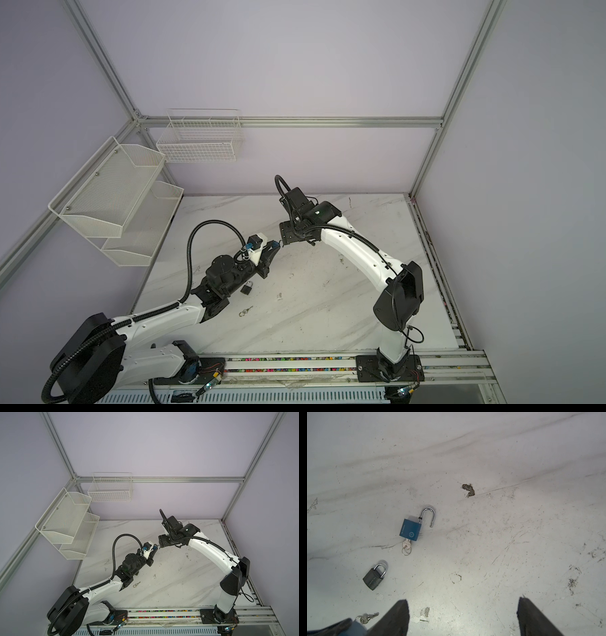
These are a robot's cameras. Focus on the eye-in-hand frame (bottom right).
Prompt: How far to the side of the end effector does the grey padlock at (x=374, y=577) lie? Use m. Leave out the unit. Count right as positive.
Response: -0.176

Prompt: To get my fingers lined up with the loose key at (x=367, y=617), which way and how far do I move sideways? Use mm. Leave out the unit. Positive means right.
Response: -192

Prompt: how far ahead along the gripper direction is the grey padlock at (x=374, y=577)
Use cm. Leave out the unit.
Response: 17.1

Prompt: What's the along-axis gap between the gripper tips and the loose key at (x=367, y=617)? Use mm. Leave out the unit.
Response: 138

